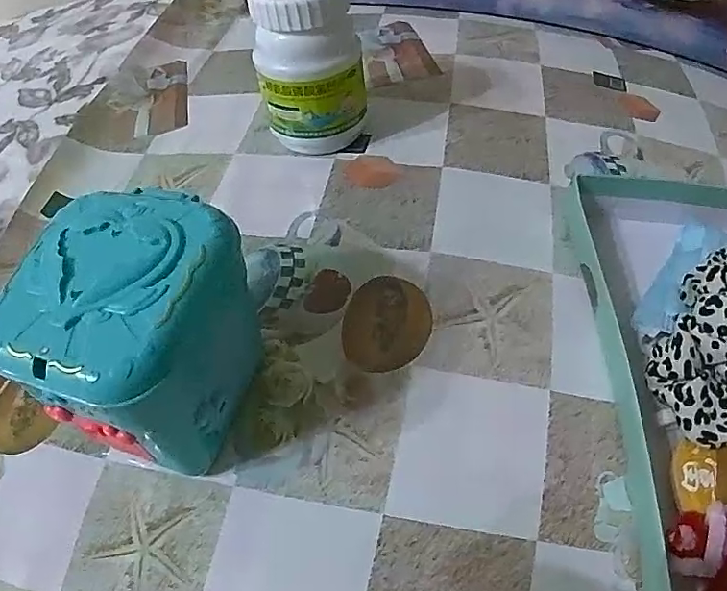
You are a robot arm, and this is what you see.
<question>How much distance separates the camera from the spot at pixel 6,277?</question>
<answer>29.3 cm</answer>
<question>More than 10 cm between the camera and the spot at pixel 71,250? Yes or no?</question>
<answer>yes</answer>
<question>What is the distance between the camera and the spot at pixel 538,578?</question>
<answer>19.7 cm</answer>
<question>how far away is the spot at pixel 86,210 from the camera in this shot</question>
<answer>20.2 cm</answer>
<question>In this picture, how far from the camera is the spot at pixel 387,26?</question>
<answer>44.5 cm</answer>
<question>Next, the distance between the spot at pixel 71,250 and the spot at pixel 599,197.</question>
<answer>24.8 cm</answer>
